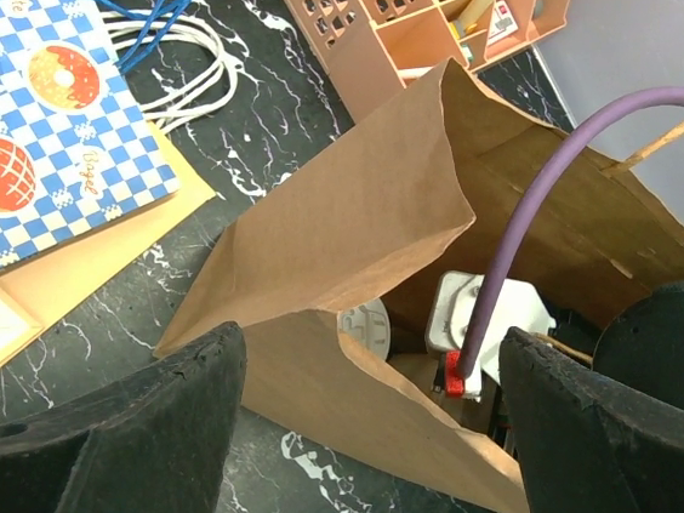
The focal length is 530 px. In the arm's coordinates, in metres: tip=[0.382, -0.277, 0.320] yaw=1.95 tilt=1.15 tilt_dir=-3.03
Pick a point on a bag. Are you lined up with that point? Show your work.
Bag: pixel (389, 214)
Spot straight below the gripper: (311, 340)
Gap right in the image ≈ 0.029 m
Gap up in the image ≈ 0.050 m
Image right, in the arm's axes = (cos(yaw), sin(yaw)) = (cos(1.95), sin(1.95)) = (-0.370, 0.929)
Image up, in the arm's axes = (-sin(yaw), cos(yaw)) = (-0.929, -0.370)
Move = gap right * image right + gap up * image up = 0.029 * (-0.370, 0.929) + 0.050 * (-0.929, -0.370) = (-0.057, 0.008) m
New position = tip + move = (0.382, -0.277) + (-0.057, 0.008) = (0.325, -0.269) m
Length of the move = sqrt((-0.057)^2 + 0.008^2) = 0.058 m
Lined up (within 0.02 m)? 0.058 >= 0.02, so no
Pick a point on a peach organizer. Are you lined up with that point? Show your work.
Peach organizer: pixel (364, 38)
Spot straight below the gripper: (311, 340)
Gap right in the image ≈ 0.119 m
Gap up in the image ≈ 0.272 m
Image right, in the arm's axes = (cos(yaw), sin(yaw)) = (cos(1.95), sin(1.95)) = (-0.370, 0.929)
Image up, in the arm's axes = (-sin(yaw), cos(yaw)) = (-0.929, -0.370)
Move = gap right * image right + gap up * image up = 0.119 * (-0.370, 0.929) + 0.272 * (-0.929, -0.370) = (-0.297, 0.010) m
New position = tip + move = (0.382, -0.277) + (-0.297, 0.010) = (0.085, -0.267) m
Length of the move = sqrt((-0.297)^2 + 0.010^2) = 0.297 m
Lined up (within 0.02 m)? 0.297 >= 0.02, so no
